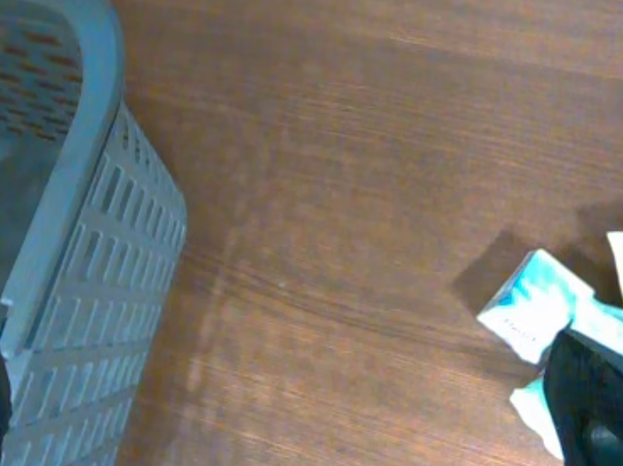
how far is the packet at column 527, row 313 away from the gripper tips
No need to be exact. Tell me briefly.
Measured from the fingertips, the packet at column 527, row 313 is 15 inches away.
